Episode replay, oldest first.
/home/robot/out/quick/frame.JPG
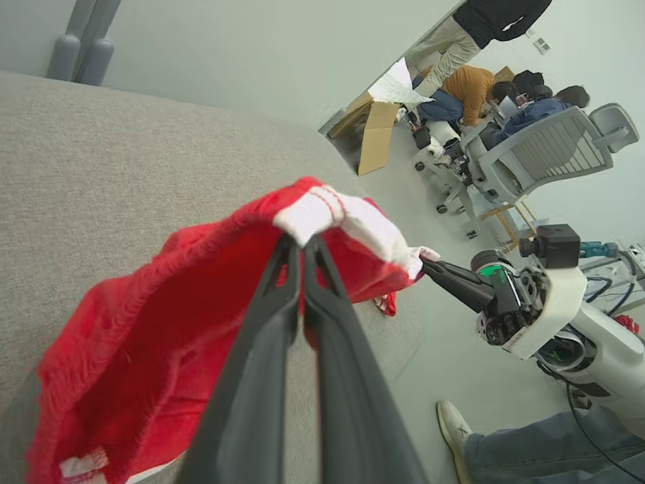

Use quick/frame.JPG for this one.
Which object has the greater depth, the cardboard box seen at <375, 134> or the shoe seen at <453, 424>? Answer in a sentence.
The cardboard box sits farther back.
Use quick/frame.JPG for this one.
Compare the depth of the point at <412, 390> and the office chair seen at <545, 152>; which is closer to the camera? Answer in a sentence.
The point at <412, 390> is closer.
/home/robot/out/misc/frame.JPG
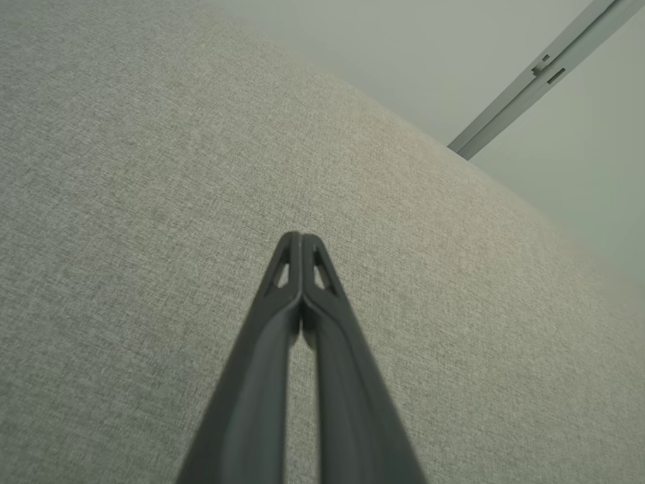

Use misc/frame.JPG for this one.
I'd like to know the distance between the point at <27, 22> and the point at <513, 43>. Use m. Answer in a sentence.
It comes to 0.653m.
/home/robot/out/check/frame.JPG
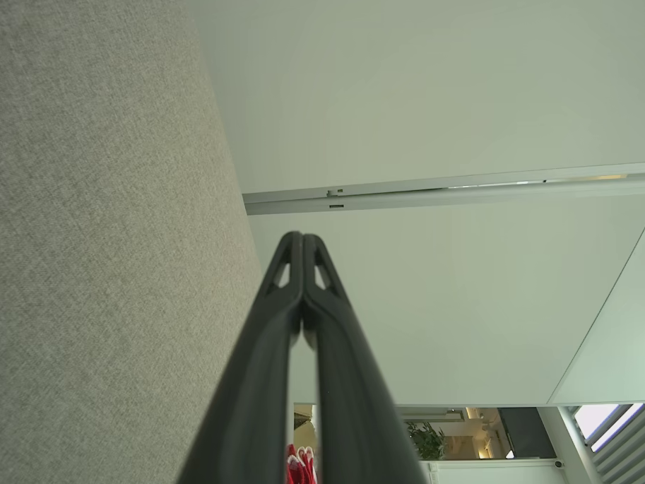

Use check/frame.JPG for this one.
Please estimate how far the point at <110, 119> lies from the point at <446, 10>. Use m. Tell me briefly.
Best guess: 0.505m.
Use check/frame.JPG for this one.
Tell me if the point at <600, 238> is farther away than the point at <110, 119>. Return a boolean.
True
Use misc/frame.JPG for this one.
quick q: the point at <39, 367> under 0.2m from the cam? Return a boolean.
True
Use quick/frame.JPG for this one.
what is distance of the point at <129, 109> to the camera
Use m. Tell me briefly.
Looks like 0.350m.
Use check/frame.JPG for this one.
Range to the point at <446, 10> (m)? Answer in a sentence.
I'd estimate 0.493m.
